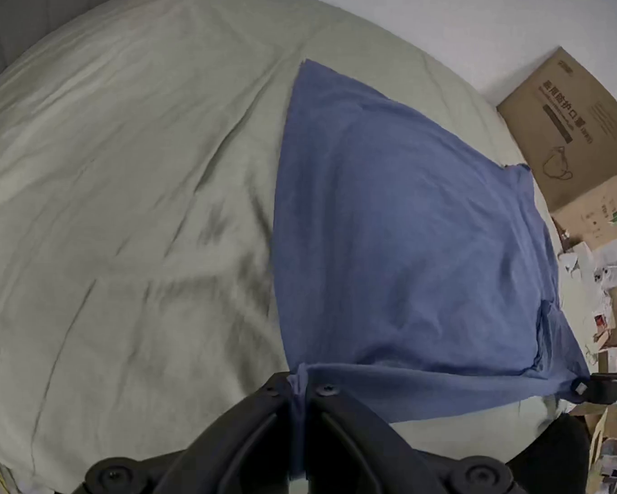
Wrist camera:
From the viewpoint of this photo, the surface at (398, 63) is 19.9 in away.
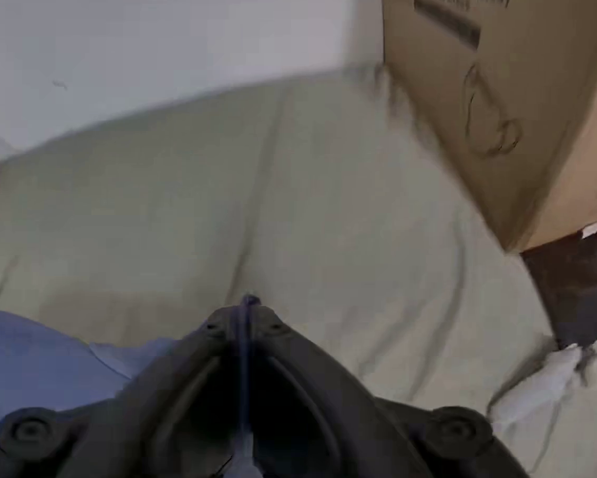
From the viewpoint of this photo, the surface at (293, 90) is 25.6 in away.
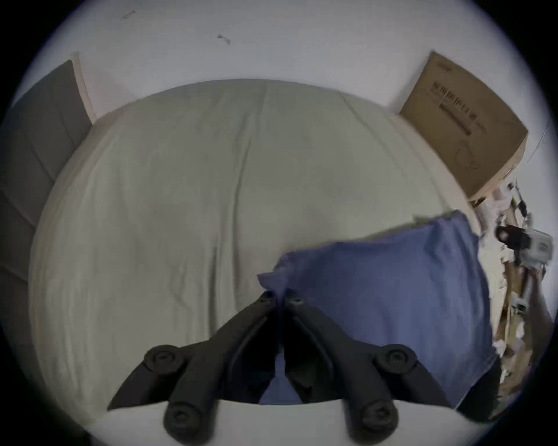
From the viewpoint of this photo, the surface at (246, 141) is 9.3 in away.
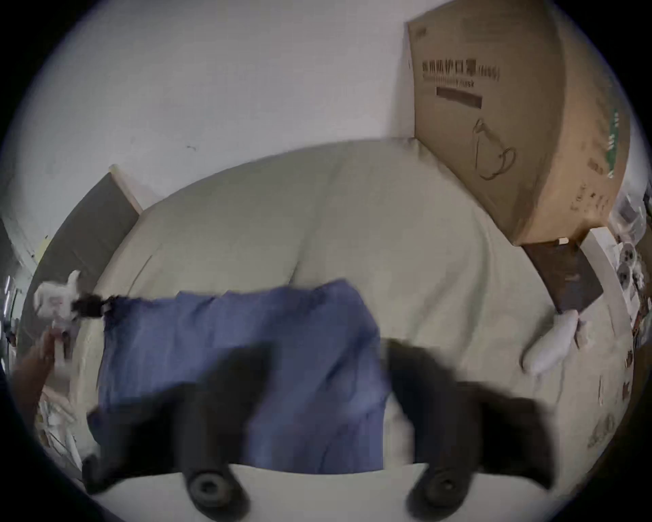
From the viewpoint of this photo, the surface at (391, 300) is 8.8 in away.
